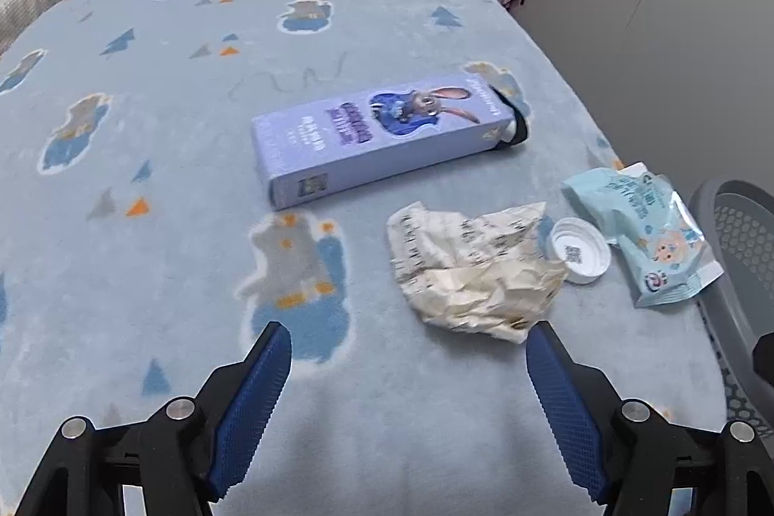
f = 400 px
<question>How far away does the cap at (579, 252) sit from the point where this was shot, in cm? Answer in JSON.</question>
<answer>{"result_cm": 22.3}</answer>
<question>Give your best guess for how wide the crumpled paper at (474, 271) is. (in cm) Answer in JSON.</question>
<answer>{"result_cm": 5.0}</answer>
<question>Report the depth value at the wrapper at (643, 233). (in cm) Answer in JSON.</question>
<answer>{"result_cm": 20.9}</answer>
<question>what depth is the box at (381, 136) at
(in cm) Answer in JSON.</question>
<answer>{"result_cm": 20.5}</answer>
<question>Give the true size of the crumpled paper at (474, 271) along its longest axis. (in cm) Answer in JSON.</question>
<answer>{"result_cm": 8.2}</answer>
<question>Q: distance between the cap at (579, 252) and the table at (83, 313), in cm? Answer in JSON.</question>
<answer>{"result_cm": 27.8}</answer>
